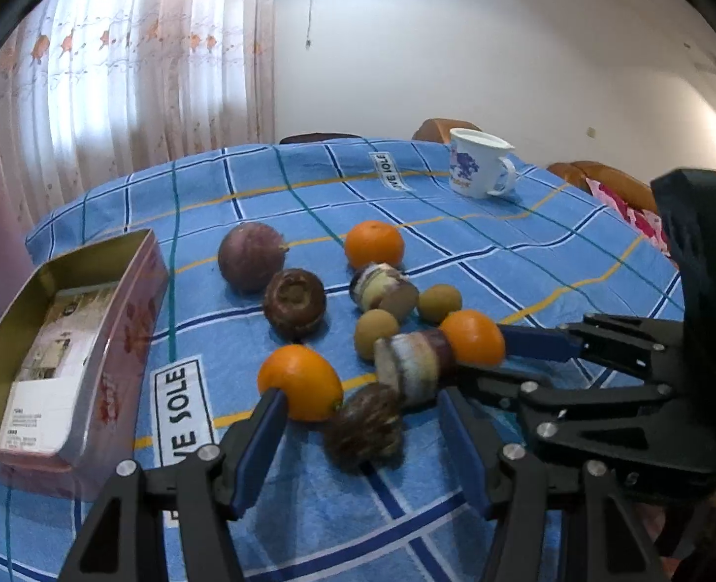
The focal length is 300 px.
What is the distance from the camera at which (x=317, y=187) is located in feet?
1.313

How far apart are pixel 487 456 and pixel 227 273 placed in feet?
0.607

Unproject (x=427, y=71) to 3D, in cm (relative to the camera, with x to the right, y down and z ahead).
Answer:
(54.8, -180.2, 192.3)

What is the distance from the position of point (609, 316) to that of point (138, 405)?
0.282m

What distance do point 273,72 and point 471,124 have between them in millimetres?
1655

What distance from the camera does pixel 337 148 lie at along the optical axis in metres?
0.427

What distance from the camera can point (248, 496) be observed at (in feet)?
0.201

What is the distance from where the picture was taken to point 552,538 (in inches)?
2.95

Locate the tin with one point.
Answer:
(61,325)

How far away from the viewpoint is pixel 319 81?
205.0 centimetres

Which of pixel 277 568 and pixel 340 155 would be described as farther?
pixel 340 155

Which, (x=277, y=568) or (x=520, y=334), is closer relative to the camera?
(x=277, y=568)

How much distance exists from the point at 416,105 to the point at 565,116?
1.393 meters

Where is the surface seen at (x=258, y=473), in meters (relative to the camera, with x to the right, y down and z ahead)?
(-0.030, 0.053, 0.073)

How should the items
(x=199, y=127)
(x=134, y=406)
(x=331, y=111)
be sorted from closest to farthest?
1. (x=134, y=406)
2. (x=199, y=127)
3. (x=331, y=111)

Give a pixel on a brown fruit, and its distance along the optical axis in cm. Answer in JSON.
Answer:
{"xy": [367, 426], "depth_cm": 9.8}

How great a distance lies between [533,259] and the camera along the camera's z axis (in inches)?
10.50

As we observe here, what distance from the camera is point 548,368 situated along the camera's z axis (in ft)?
0.521

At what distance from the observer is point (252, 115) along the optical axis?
186.3 centimetres
